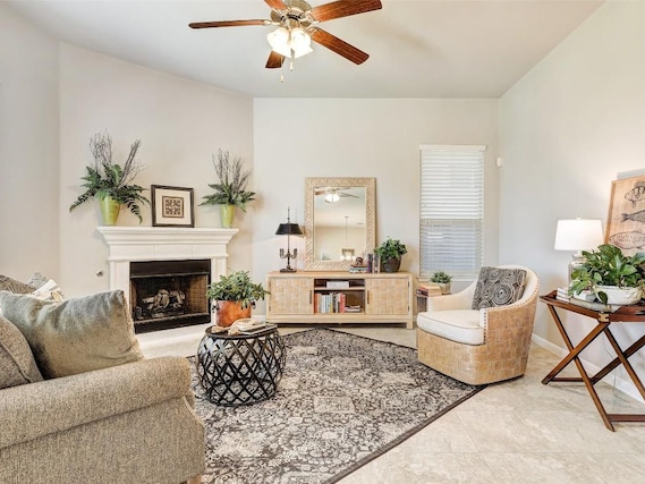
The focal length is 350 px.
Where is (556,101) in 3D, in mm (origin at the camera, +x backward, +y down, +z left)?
(-3293, -1348, -2238)

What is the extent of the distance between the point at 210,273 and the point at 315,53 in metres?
2.67

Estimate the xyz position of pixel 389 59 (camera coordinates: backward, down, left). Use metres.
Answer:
(-3.50, -1.84, -0.68)

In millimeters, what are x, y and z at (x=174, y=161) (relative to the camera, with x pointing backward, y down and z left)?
(-4039, -928, 1709)

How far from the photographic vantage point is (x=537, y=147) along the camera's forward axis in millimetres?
3607

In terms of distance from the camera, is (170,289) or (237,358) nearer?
(237,358)

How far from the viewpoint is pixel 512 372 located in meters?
2.64

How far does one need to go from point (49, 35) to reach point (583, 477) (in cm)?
506

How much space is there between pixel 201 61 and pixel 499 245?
4.14 m

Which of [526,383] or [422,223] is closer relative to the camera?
[526,383]

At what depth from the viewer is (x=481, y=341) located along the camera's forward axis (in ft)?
8.26

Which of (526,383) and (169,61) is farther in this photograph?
(169,61)

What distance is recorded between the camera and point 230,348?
89.7 inches

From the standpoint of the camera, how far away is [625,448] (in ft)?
5.91

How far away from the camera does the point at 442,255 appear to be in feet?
15.0

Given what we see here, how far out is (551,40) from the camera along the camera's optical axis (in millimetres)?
3130

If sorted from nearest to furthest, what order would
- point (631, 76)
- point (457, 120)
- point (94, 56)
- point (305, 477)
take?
point (305, 477) → point (631, 76) → point (94, 56) → point (457, 120)

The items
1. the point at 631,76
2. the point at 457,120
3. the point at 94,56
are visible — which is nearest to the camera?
the point at 631,76

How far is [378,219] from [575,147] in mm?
2214

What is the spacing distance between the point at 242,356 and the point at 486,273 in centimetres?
222

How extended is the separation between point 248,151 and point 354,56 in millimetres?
2243

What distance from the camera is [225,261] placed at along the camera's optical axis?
4257 mm

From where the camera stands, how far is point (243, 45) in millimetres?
3320
